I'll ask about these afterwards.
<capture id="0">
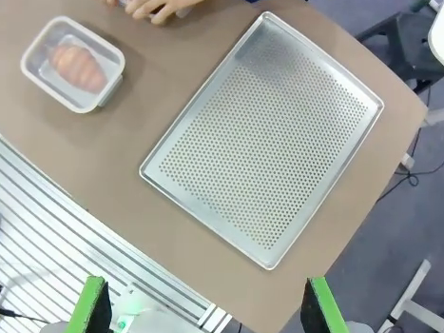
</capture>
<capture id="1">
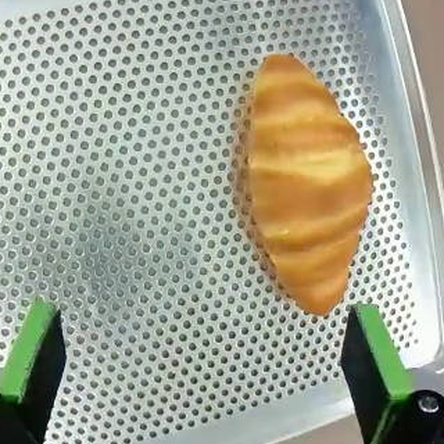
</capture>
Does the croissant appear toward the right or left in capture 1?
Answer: Right.
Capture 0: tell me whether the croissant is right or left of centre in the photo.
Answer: Left.
